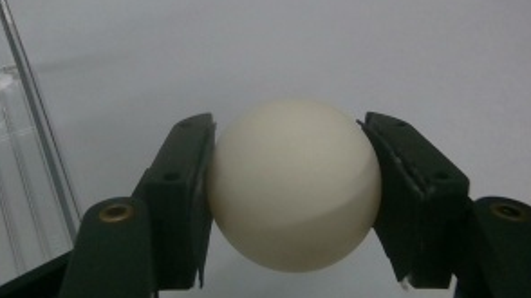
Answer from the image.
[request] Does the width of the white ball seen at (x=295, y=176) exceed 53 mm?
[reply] No.
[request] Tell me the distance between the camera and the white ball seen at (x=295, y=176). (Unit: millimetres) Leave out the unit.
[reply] 67
